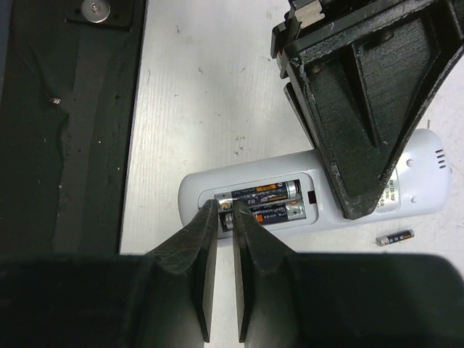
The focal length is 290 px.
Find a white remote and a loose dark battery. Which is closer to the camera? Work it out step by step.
White remote: at (425, 181), depth ~ 13.7 cm
Loose dark battery: at (397, 236), depth ~ 32.3 cm
Depths: 13.7 < 32.3
Answer: white remote
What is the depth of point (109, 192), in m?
0.302
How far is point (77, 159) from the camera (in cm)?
30.0
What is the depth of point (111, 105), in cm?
30.7
